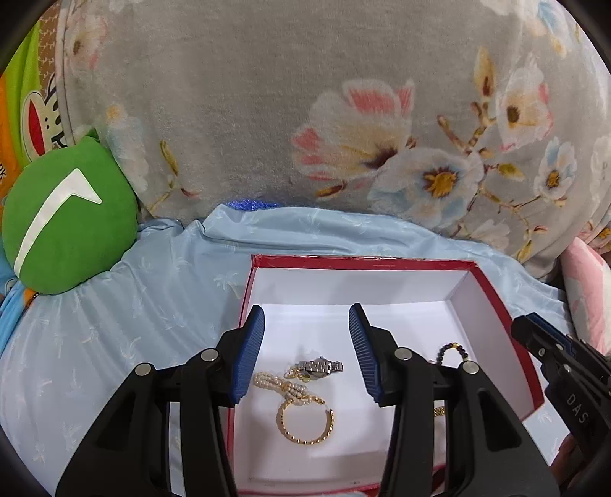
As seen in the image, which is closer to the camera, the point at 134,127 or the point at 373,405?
the point at 373,405

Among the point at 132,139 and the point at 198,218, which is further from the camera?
the point at 198,218

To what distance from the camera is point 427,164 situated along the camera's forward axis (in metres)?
0.330

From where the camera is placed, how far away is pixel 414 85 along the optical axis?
0.239 metres

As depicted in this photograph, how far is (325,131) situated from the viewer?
0.311 metres

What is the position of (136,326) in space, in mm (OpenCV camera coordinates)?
(-238, 110, 256)

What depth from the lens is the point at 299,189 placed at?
0.395 meters

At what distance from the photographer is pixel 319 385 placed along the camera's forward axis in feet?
0.768

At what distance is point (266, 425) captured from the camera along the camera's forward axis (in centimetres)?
19.1

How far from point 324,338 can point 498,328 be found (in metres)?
0.245

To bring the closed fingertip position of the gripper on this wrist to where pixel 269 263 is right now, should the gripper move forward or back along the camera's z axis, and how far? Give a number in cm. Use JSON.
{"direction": "forward", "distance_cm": 14.6}

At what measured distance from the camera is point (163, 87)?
0.804 ft

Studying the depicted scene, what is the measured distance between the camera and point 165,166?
13.74 inches

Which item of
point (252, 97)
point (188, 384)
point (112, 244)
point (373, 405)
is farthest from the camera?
point (112, 244)

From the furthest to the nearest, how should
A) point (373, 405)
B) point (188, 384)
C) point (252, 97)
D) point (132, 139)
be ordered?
1. point (132, 139)
2. point (252, 97)
3. point (373, 405)
4. point (188, 384)

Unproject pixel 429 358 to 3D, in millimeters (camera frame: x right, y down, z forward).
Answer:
(167, 148, 260)

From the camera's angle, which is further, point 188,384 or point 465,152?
point 465,152

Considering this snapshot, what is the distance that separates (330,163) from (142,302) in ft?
1.183

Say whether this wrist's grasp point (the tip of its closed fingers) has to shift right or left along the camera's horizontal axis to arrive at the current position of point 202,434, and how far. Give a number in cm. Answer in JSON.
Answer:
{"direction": "left", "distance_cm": 2.7}

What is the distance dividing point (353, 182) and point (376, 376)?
34.6cm

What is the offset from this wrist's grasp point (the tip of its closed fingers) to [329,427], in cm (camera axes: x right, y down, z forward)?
(2.5, 15.1, 6.2)

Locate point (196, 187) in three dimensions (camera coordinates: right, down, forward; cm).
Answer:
(-19.6, -10.9, 38.4)

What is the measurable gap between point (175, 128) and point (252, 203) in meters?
0.195

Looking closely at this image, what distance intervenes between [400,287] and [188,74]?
0.436m

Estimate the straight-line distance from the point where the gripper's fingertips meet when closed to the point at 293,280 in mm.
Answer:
163

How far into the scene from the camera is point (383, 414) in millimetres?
204

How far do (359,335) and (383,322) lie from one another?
0.774 ft
